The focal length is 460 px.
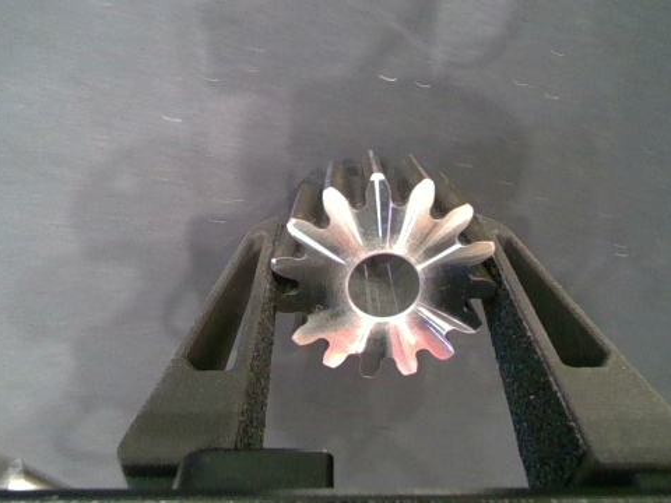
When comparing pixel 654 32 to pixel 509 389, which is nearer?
pixel 509 389

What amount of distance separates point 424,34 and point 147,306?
0.405ft

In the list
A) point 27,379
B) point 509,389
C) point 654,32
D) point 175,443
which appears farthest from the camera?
point 27,379

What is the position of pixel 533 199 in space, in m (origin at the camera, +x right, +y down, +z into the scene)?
(0.060, -0.016, 0.138)

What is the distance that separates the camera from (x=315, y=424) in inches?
7.17

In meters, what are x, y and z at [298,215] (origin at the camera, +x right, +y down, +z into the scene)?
(-0.008, -0.008, 0.099)

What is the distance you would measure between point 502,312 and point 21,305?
15.8 centimetres

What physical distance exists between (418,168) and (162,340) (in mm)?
110

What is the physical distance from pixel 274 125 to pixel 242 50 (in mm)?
21

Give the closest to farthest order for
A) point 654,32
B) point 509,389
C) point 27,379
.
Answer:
point 509,389
point 654,32
point 27,379

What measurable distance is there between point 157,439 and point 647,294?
6.24 inches

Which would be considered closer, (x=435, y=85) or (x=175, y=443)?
(x=175, y=443)

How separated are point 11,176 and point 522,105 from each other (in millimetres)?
153

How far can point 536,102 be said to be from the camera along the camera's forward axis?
0.413ft

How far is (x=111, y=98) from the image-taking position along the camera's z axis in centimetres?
12.7

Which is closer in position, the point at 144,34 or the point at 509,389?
the point at 509,389

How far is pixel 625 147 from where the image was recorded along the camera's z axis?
0.429ft

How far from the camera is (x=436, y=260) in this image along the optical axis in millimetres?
98

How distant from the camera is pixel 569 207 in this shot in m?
0.139

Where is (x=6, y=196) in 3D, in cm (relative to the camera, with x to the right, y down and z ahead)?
(-10.3, -1.7, 14.0)

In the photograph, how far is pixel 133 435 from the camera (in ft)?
0.215

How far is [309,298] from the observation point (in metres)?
0.102

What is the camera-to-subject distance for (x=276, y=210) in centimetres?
14.1
